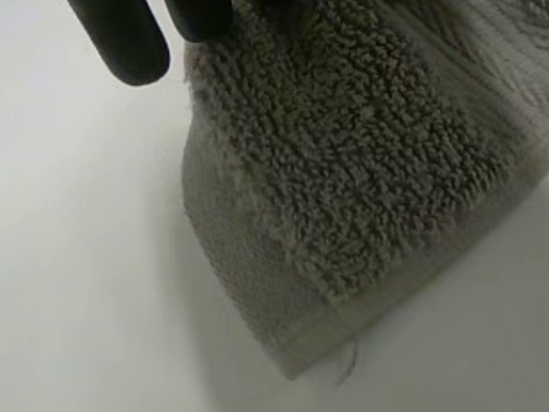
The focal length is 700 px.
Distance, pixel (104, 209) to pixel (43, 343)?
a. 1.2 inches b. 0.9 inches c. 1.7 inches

c

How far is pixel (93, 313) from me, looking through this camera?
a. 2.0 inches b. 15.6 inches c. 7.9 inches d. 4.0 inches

c

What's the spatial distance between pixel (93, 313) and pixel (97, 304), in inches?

0.1 inches

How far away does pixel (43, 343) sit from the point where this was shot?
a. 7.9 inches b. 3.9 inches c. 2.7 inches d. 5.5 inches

a

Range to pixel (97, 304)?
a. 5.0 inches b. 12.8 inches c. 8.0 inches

c

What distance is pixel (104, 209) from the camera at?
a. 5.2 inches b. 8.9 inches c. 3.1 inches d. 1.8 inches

b

